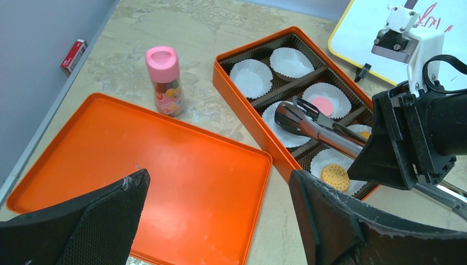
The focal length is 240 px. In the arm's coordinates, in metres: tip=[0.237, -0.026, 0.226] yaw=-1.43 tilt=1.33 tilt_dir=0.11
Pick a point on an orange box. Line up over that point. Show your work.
Orange box: pixel (292, 158)
Spot straight below the gripper: (212, 225)
Error right in the image ≈ 0.107 m
Error up in the image ≈ 0.082 m
Image right, in the arm's axes = (cos(yaw), sin(yaw)) = (cos(-1.43), sin(-1.43)) = (0.140, -0.990)
Image up, in the arm's axes = (-sin(yaw), cos(yaw)) = (0.990, 0.140)
Move = error right * image right + error up * image up = 0.107 * (0.140, -0.990) + 0.082 * (0.990, 0.140) = (0.096, -0.094) m
Target = tip + move = (0.237, -0.026) + (0.096, -0.094) = (0.333, -0.120) m
Distance to move = sqrt(0.096^2 + (-0.094)^2) = 0.134 m
Lined up to begin with (within 0.02 m)? 0.134 >= 0.02, so no
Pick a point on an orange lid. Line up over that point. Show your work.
Orange lid: pixel (117, 138)
Spot straight below the gripper: (212, 225)
Error right in the image ≈ -0.156 m
Error up in the image ≈ 0.125 m
Image right, in the arm's axes = (cos(yaw), sin(yaw)) = (cos(-1.43), sin(-1.43)) = (0.140, -0.990)
Image up, in the arm's axes = (-sin(yaw), cos(yaw)) = (0.990, 0.140)
Move = error right * image right + error up * image up = -0.156 * (0.140, -0.990) + 0.125 * (0.990, 0.140) = (0.102, 0.172) m
Target = tip + move = (0.237, -0.026) + (0.102, 0.172) = (0.339, 0.146) m
Distance to move = sqrt(0.102^2 + 0.172^2) = 0.200 m
Lined up to begin with (within 0.02 m)? 0.200 >= 0.02, so no
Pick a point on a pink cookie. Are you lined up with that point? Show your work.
Pink cookie: pixel (326, 107)
Spot straight below the gripper: (212, 225)
Error right in the image ≈ 0.203 m
Error up in the image ≈ 0.209 m
Image right, in the arm's axes = (cos(yaw), sin(yaw)) = (cos(-1.43), sin(-1.43)) = (0.140, -0.990)
Image up, in the arm's axes = (-sin(yaw), cos(yaw)) = (0.990, 0.140)
Move = error right * image right + error up * image up = 0.203 * (0.140, -0.990) + 0.209 * (0.990, 0.140) = (0.235, -0.172) m
Target = tip + move = (0.237, -0.026) + (0.235, -0.172) = (0.472, -0.198) m
Distance to move = sqrt(0.235^2 + (-0.172)^2) = 0.291 m
Lined up (within 0.02 m)? 0.291 >= 0.02, so no
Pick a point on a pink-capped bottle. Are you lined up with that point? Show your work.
Pink-capped bottle: pixel (162, 65)
Spot straight below the gripper: (212, 225)
Error right in the image ≈ -0.077 m
Error up in the image ≈ 0.171 m
Image right, in the arm's axes = (cos(yaw), sin(yaw)) = (cos(-1.43), sin(-1.43)) = (0.140, -0.990)
Image up, in the arm's axes = (-sin(yaw), cos(yaw)) = (0.990, 0.140)
Move = error right * image right + error up * image up = -0.077 * (0.140, -0.990) + 0.171 * (0.990, 0.140) = (0.159, 0.100) m
Target = tip + move = (0.237, -0.026) + (0.159, 0.100) = (0.396, 0.074) m
Distance to move = sqrt(0.159^2 + 0.100^2) = 0.188 m
Lined up (within 0.02 m)? 0.188 >= 0.02, so no
